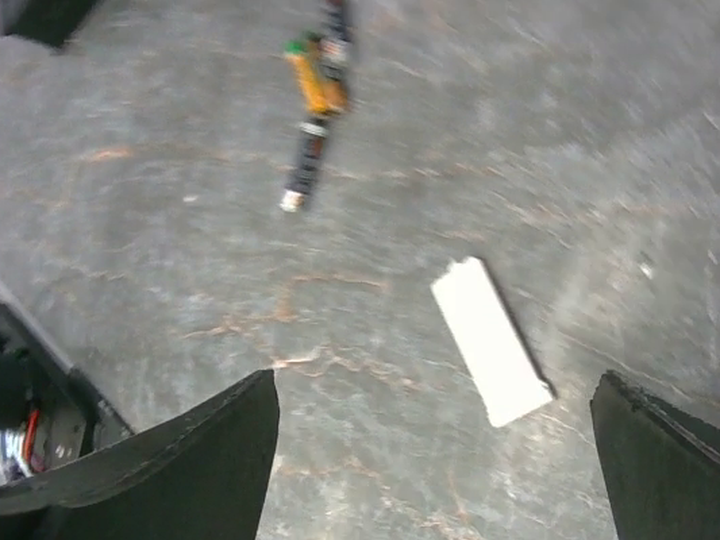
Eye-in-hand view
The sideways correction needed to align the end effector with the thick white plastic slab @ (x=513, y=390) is 1 inch right.
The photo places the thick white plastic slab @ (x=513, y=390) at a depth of 9 inches.
